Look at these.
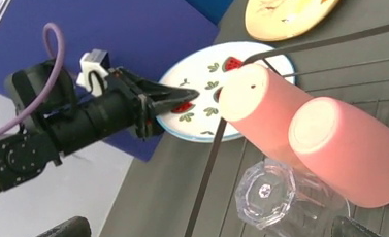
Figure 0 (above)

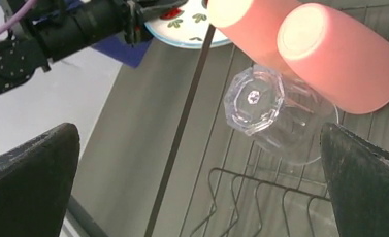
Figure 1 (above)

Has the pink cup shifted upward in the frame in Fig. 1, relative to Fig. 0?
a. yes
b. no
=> a
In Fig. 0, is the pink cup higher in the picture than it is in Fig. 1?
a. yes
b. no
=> b
